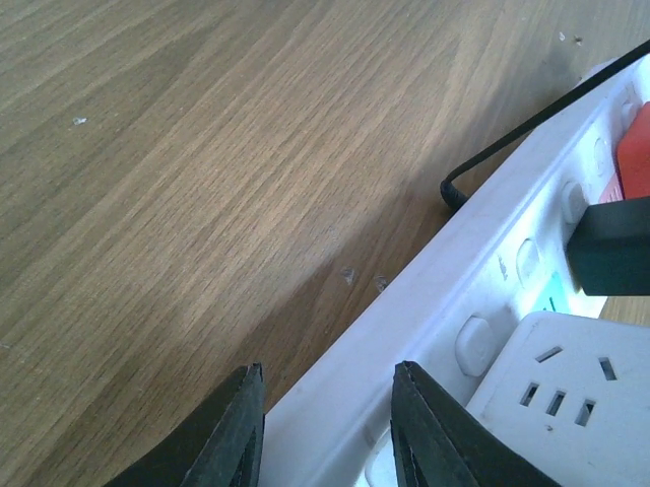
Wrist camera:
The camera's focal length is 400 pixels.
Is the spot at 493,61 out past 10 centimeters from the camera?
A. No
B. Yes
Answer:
B.
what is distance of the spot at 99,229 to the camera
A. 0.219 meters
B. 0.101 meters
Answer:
B.
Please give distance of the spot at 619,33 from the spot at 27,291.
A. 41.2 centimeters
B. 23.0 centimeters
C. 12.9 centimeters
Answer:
A.
